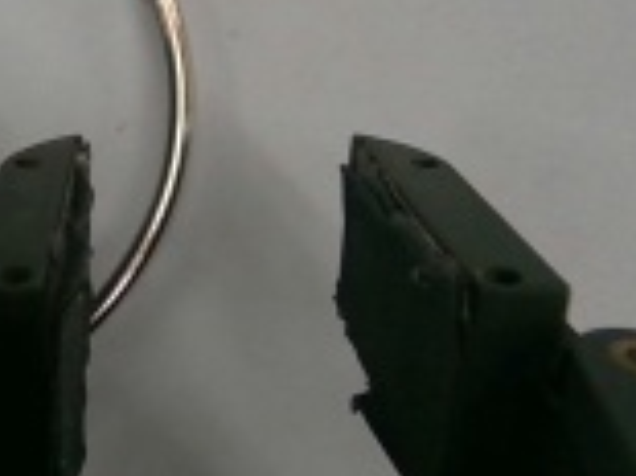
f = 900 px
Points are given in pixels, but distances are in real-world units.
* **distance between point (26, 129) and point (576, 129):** 83 mm
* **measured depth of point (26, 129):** 131 mm
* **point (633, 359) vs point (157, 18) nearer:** point (633, 359)
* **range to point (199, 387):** 140 mm
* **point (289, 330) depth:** 141 mm
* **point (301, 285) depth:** 140 mm
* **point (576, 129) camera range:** 143 mm
